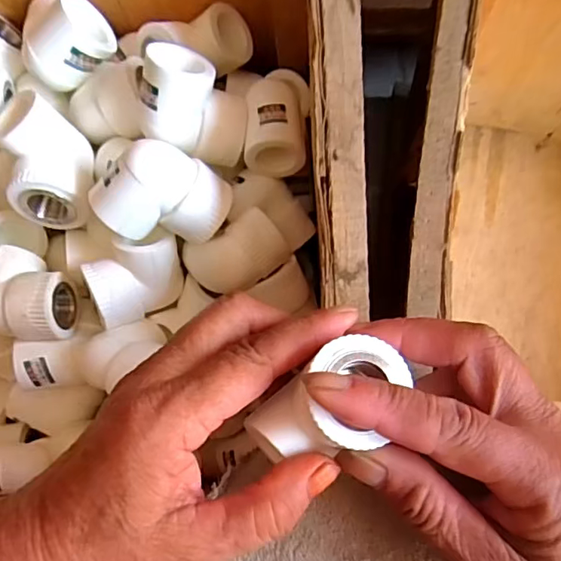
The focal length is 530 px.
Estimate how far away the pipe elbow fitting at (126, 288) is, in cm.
31.7
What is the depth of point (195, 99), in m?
0.282
